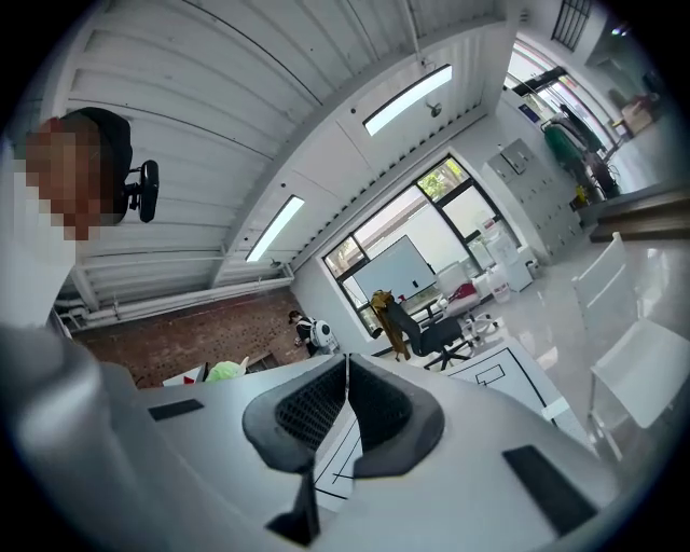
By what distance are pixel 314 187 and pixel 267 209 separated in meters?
0.714

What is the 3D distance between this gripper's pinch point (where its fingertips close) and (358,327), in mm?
3461

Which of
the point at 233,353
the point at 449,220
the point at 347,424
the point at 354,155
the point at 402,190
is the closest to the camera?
the point at 347,424

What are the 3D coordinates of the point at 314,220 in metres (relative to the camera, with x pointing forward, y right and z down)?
(2.853, -0.586, -1.028)

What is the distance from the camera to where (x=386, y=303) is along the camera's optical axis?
1.776 m

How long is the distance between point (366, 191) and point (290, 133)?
1892mm

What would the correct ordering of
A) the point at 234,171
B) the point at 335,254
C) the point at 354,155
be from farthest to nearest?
the point at 335,254
the point at 354,155
the point at 234,171

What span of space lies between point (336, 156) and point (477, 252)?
109.86 inches

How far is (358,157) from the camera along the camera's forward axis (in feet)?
6.564

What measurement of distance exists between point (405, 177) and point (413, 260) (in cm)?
156.4

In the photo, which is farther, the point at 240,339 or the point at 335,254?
the point at 335,254

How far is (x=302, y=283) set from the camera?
3930 millimetres

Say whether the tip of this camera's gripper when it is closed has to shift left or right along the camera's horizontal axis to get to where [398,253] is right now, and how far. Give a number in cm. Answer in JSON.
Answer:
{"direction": "right", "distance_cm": 84.1}

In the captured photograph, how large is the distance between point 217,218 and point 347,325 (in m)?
3.026

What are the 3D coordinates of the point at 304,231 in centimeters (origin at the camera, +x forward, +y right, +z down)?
(298.2, -79.5, -86.5)

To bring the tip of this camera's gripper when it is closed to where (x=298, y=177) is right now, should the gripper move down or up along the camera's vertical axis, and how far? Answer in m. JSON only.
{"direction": "up", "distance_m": 1.283}

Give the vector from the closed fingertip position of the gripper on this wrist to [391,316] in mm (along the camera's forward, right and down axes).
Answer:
(1567, 494, 373)

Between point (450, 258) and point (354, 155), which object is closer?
point (354, 155)

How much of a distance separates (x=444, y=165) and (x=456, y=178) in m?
0.354

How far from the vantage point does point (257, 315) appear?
116.69 inches

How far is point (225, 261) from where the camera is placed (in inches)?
79.46

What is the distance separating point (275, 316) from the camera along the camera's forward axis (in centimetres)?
329.1

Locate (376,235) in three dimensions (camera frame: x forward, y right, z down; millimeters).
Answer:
(3304, 637, -858)

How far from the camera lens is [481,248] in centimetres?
241.7

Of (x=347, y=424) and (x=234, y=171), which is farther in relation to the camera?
(x=234, y=171)

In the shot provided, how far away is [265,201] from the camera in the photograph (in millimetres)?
1585

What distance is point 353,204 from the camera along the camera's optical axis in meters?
2.998
